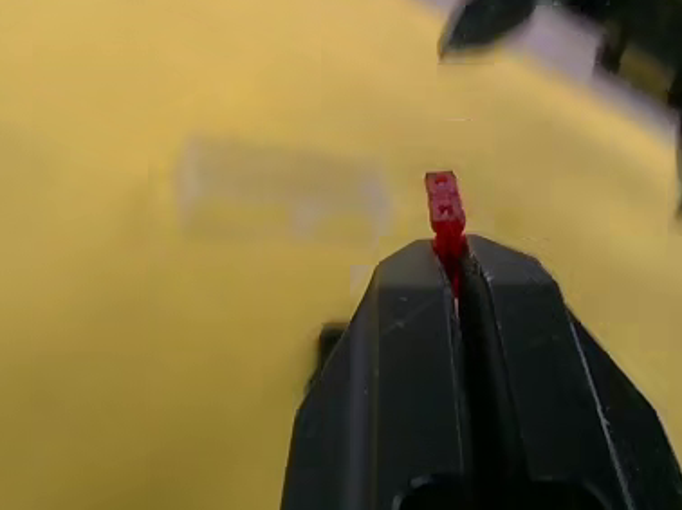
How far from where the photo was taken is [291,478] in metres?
0.062

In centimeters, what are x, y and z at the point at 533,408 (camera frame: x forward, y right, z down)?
(6.2, 1.7, 1.3)

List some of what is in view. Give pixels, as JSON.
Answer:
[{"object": "clear cover", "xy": [278, 186]}]

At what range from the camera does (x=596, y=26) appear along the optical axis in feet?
0.748

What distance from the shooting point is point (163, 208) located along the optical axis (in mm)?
301

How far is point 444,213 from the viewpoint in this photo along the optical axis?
94mm

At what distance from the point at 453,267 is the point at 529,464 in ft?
0.116

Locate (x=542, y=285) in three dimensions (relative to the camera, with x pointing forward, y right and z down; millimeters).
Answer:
(74, 21, 3)

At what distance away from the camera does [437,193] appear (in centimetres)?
9.9

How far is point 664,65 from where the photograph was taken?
21.9cm

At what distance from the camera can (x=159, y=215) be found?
298 millimetres

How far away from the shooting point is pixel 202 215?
30.7 cm
